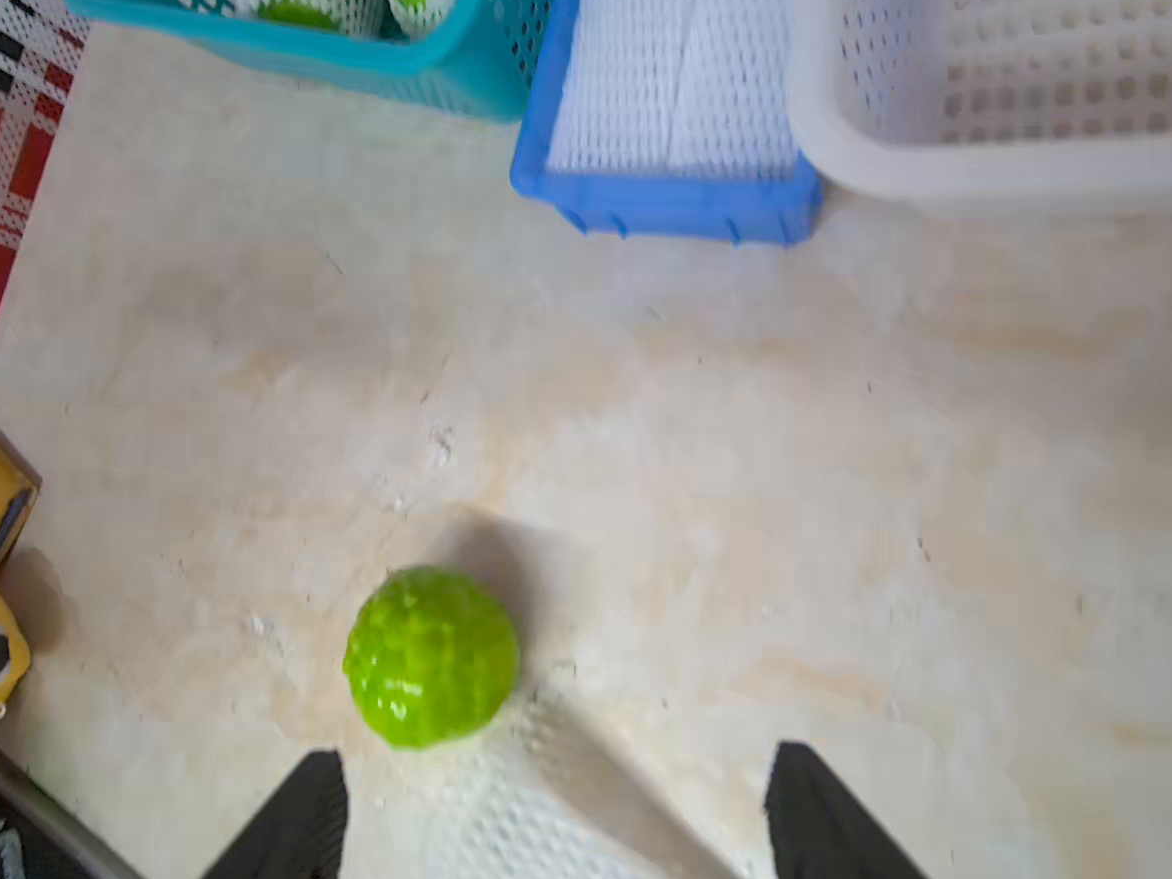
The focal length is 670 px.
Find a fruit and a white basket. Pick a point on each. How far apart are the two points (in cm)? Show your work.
Fruit: pixel (434, 640), depth ≈ 28.0 cm
White basket: pixel (1128, 15), depth ≈ 26.3 cm
Offset in the image plane ≈ 36.1 cm
Depth offset = 28.0 − 26.3 = 1.7 cm
Total distance = √(offset in the image plane² + depth offset²) = √(36.1² + 1.7²) = 36.1 cm
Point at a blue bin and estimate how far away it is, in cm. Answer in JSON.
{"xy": [734, 211], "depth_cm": 26.6}
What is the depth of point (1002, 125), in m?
0.28
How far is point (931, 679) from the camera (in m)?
0.26
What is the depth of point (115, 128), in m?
0.58
